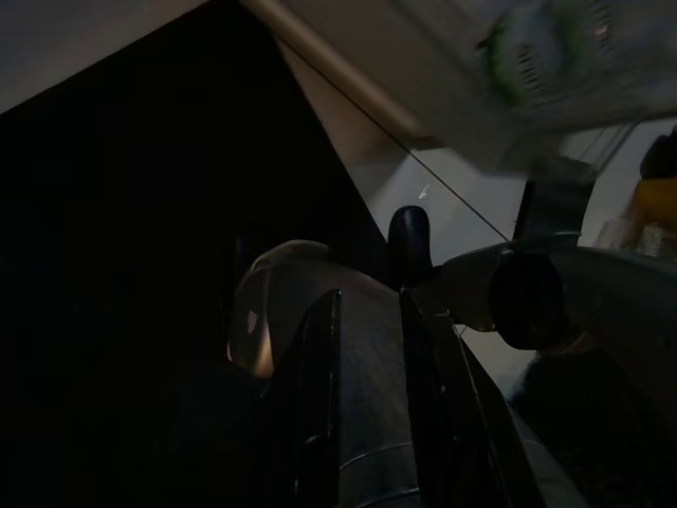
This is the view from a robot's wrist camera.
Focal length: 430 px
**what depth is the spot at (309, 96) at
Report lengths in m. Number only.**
0.598

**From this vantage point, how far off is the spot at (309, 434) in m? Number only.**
0.067

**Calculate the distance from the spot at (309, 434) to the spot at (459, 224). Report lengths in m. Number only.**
0.687

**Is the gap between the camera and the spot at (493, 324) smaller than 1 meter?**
Yep

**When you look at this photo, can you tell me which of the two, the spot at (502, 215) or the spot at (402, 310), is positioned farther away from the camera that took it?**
spot at (502, 215)

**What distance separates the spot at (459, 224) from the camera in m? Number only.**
0.717

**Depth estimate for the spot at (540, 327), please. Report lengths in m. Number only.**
0.346

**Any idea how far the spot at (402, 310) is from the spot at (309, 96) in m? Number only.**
0.550

